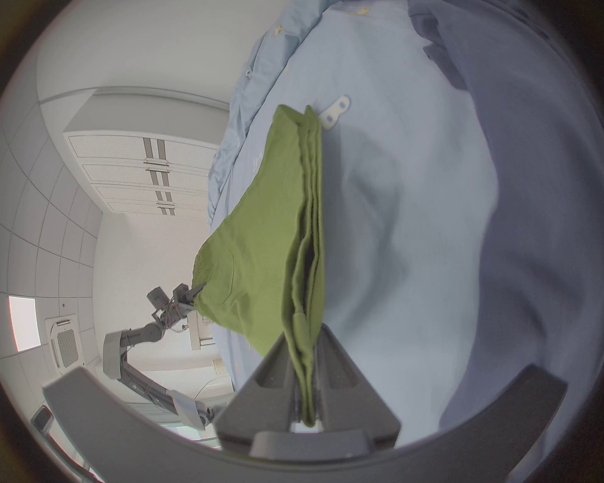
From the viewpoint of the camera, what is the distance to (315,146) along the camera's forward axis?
0.134 m

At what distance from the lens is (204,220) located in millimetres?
2385

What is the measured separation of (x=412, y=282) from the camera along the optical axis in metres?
0.080

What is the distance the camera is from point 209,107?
1103 millimetres

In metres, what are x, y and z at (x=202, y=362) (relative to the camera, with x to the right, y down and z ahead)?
(-1.995, 2.431, 2.515)

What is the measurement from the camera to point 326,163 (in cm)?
14.6

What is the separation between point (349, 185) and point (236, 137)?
57.3 cm

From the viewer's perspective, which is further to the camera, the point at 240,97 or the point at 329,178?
the point at 240,97

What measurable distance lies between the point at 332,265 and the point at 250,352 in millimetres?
310

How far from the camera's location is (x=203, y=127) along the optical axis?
1034 mm

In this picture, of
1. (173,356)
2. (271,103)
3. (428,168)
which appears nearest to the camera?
(428,168)

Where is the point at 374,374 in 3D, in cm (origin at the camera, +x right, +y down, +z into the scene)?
(5.2, 9.3, 9.0)

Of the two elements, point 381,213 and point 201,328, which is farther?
point 201,328

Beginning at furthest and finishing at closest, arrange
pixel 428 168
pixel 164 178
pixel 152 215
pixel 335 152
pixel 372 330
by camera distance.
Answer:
1. pixel 152 215
2. pixel 164 178
3. pixel 335 152
4. pixel 372 330
5. pixel 428 168

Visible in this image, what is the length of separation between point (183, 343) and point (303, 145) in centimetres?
388.8

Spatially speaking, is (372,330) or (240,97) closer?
(372,330)

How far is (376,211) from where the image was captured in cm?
10.3

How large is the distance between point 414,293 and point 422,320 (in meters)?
0.016

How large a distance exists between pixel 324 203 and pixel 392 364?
0.137 metres

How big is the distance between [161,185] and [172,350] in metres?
3.047

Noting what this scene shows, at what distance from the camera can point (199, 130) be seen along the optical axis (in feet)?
3.305

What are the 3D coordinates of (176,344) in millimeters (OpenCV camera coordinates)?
(-2448, 1995, 2371)

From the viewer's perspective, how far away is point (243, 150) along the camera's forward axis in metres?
0.474
